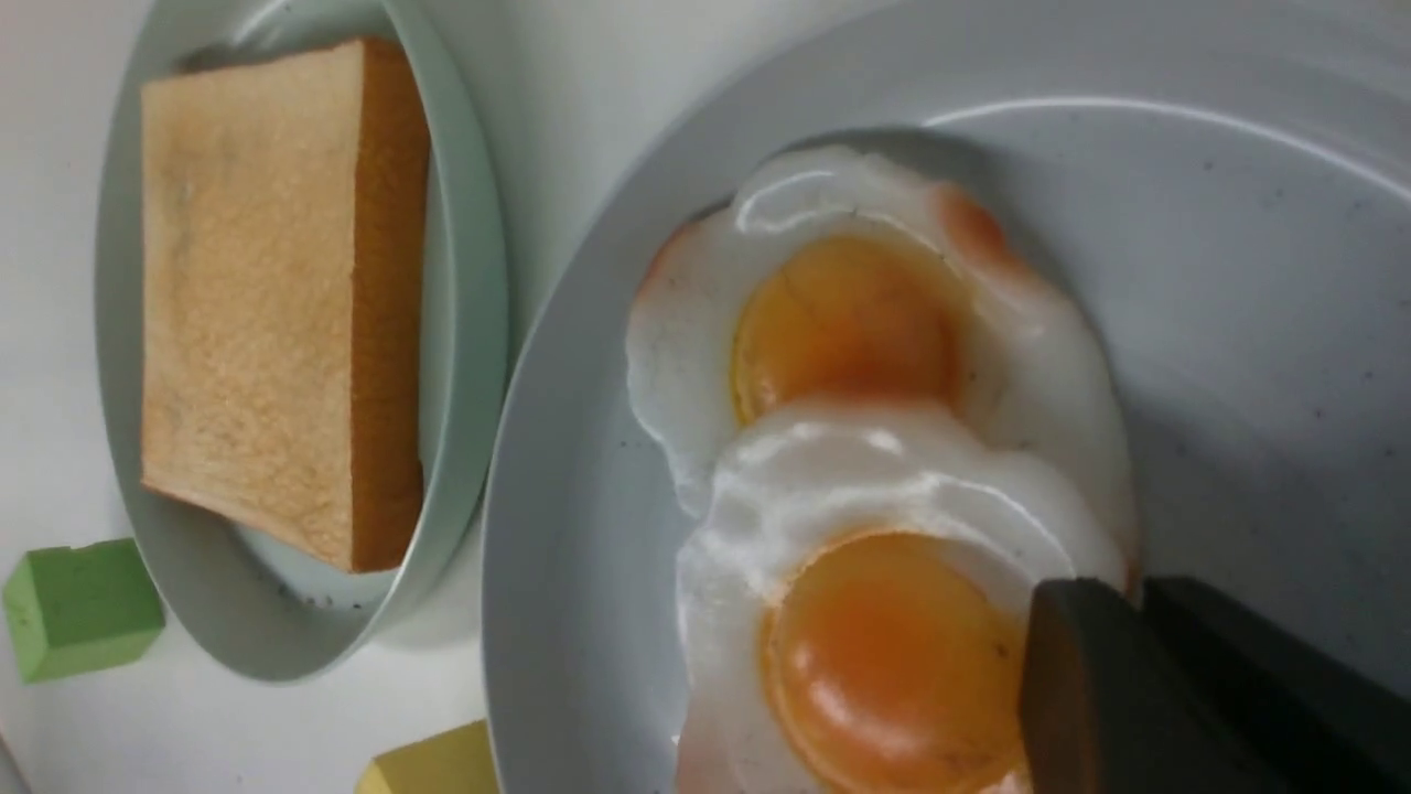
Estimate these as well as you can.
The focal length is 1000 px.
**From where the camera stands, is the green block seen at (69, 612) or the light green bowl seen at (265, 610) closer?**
The light green bowl.

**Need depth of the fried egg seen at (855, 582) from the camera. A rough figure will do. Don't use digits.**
Five inches.

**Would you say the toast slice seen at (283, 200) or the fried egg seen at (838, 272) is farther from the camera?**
The toast slice.

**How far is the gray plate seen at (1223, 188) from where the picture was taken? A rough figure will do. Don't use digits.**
Five inches.

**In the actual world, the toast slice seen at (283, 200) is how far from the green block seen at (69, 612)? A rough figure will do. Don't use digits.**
Seven inches.

